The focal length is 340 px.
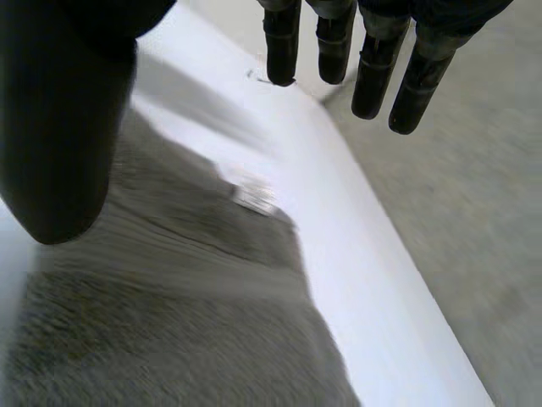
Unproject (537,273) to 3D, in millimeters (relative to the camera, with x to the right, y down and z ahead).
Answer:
(422, 114, 518)

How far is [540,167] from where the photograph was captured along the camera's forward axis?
21.32 inches

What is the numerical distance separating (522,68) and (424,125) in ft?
0.592

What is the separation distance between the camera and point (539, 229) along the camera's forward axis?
20.74 inches

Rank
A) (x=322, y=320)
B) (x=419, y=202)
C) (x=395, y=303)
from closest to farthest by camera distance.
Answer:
(x=322, y=320) → (x=395, y=303) → (x=419, y=202)

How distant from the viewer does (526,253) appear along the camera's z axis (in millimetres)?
532

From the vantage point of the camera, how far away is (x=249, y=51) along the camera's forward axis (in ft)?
2.244

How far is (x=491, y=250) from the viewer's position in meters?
0.564

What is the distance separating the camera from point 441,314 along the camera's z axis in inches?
23.21

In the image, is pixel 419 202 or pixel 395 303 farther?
pixel 419 202

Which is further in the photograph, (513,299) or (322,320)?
(513,299)

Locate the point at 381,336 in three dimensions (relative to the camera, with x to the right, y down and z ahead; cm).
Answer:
(13.7, 16.3, 40.1)

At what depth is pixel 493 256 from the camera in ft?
1.839

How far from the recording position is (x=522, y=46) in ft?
1.956

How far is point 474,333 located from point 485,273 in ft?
0.337

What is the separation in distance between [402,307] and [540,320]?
219 mm

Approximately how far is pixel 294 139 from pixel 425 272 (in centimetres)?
35.3
